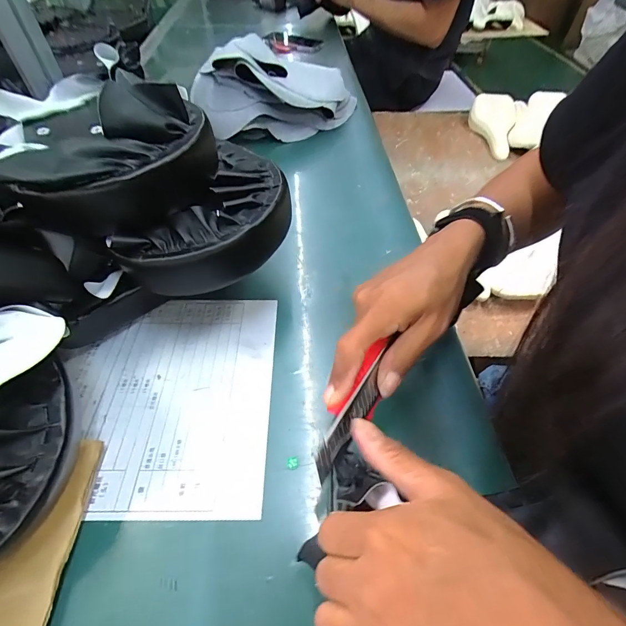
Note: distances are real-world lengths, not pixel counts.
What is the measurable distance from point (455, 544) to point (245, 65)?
658mm

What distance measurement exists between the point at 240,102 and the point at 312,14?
697 millimetres

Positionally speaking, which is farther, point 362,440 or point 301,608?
point 301,608

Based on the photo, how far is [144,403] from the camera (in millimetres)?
316

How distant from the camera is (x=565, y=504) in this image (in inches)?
8.42

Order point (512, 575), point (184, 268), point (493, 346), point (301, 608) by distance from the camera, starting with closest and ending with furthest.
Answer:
point (512, 575) → point (301, 608) → point (184, 268) → point (493, 346)

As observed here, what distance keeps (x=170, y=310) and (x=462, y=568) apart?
1.096 ft

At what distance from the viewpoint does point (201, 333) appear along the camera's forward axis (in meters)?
0.36

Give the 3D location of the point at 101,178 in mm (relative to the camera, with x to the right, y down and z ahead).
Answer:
(-154, -98, 263)

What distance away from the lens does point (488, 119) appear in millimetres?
1057

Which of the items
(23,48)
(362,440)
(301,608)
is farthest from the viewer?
(23,48)

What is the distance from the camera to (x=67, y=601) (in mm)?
227

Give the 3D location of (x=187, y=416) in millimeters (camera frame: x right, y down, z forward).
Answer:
(-106, 88, 307)

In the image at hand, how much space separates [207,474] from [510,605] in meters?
0.21

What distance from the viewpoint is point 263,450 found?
0.951ft

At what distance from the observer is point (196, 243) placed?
289 millimetres

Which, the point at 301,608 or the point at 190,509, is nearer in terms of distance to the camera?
the point at 301,608

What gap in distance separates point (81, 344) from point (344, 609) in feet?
1.01

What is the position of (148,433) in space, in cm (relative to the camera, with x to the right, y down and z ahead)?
(-13.5, 9.9, 29.8)

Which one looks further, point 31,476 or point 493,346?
point 493,346

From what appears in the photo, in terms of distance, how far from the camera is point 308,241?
462 mm

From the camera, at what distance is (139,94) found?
0.29 metres

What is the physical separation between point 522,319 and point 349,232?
48.0 centimetres
